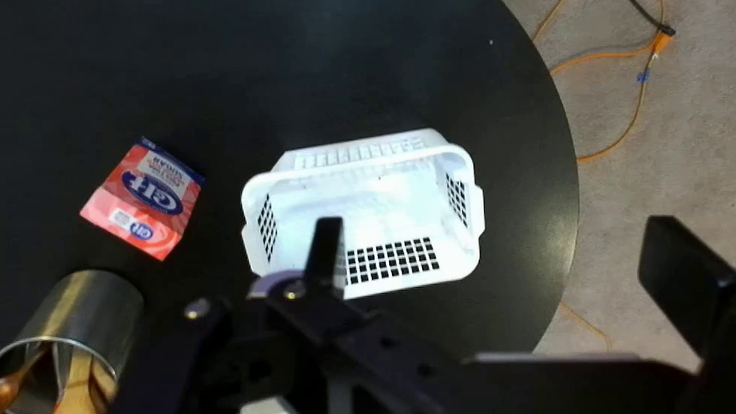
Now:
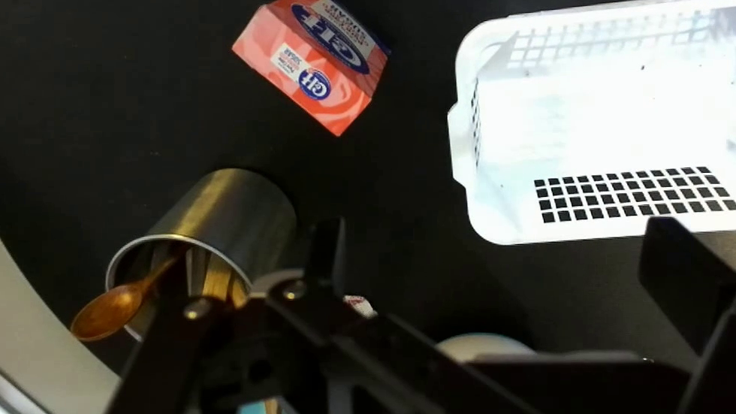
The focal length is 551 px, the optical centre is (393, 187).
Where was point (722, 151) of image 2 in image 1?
[438, 226]
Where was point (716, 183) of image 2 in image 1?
[432, 250]
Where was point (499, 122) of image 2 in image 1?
[291, 219]
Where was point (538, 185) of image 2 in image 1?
hidden
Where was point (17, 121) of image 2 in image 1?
out of view
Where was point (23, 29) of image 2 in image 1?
out of view
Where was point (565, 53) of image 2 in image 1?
[328, 176]
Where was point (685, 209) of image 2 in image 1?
[409, 271]
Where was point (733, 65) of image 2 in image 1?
[434, 174]
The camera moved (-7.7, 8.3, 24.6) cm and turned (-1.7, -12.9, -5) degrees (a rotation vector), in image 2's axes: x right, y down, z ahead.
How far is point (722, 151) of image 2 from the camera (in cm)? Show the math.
Same point in image 1: (438, 226)
Lens distortion: small
Corrected for the turn = (438, 226) rotated by (1.7, 12.9, 5) degrees = (564, 220)
Disparity in x = 564 − 722 = -158 px
Pixels from centre = 564 − 393 = 171 px
Depth = (focal length × move right − pixels from centre × move ahead) / disparity = (551 × (-7.7) − 171 × 24.6) / (-158) = (-4242.7 − 4206.6) / (-158) = -8449.3 / (-158) = 53.5 cm
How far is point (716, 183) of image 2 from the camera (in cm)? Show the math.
Same point in image 1: (432, 250)
Lens distortion: small
Corrected for the turn = (432, 250) rotated by (1.7, 12.9, 5) degrees = (555, 245)
Disparity in x = 555 − 716 = -161 px
Pixels from centre = 555 − 393 = 162 px
Depth = (focal length × move right − pixels from centre × move ahead) / disparity = (551 × (-7.7) − 162 × 24.6) / (-161) = (-4242.7 − 3985.2) / (-161) = -8227.9 / (-161) = 51.1 cm
